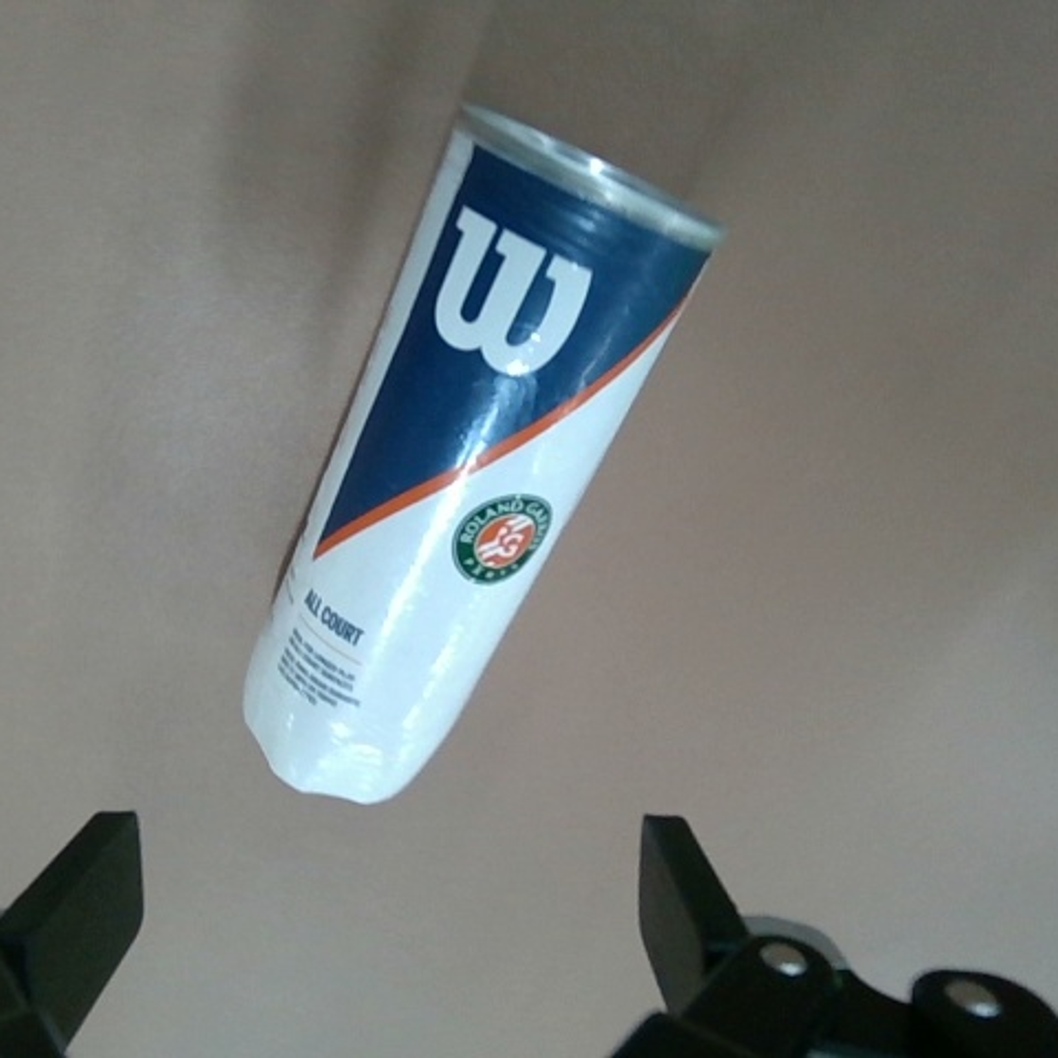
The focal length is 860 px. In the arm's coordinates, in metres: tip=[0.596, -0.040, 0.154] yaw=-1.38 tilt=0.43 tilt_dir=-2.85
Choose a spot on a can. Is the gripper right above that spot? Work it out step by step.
Can: pixel (552, 265)
Going straight down, the gripper lands at: (389, 607)
Gap right in the picture ≈ 0.041 m
Gap up in the picture ≈ 0.093 m
Picture right, in the arm's axes = (cos(yaw), sin(yaw)) = (cos(-1.38), sin(-1.38)) = (0.190, -0.982)
Picture up, in the arm's axes = (-sin(yaw), cos(yaw)) = (0.982, 0.190)
Move = gap right · picture right + gap up · picture up = 0.041 · (0.190, -0.982) + 0.093 · (0.982, 0.190) = (0.099, -0.023) m
Target = tip + move = (0.596, -0.040) + (0.099, -0.023) = (0.695, -0.063) m
Length of the move = √(0.099² + (-0.023)²) = 0.102 m
Lined up (within 0.02 m)? 0.102 ≥ 0.02, so no
